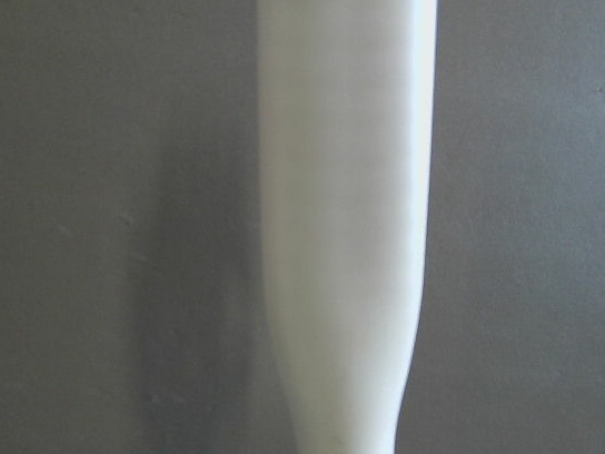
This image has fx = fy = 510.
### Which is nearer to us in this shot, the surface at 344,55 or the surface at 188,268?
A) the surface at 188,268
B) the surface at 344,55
B)

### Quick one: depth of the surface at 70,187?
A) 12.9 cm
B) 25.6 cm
B)

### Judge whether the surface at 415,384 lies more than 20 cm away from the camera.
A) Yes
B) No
A)

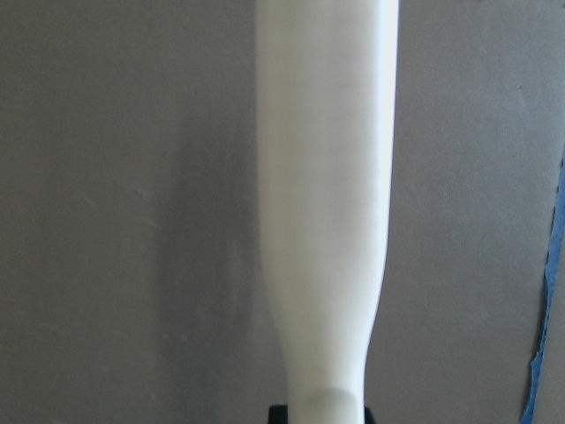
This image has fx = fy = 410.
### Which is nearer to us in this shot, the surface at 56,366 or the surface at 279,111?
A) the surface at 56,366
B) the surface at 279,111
B)

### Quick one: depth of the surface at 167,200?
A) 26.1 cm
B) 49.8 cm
A)

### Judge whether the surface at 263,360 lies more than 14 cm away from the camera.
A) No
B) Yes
B)

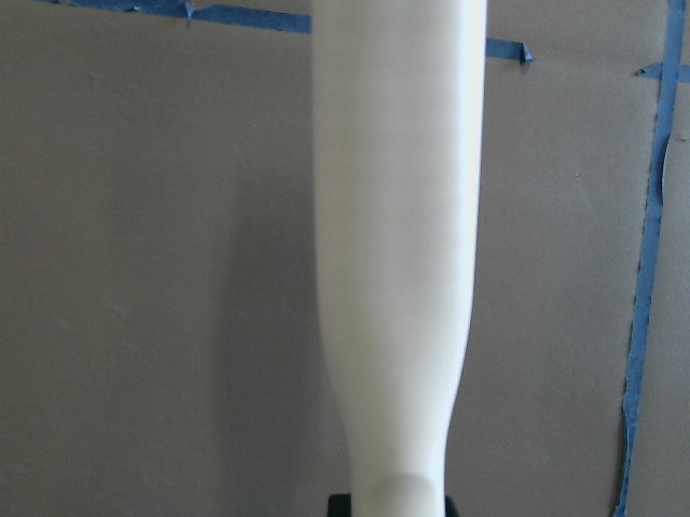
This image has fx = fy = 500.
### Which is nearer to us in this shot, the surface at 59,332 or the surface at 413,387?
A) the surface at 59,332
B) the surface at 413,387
B)

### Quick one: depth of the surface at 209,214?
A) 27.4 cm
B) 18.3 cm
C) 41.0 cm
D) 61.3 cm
A)

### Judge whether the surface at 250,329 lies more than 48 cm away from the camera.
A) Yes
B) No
B)

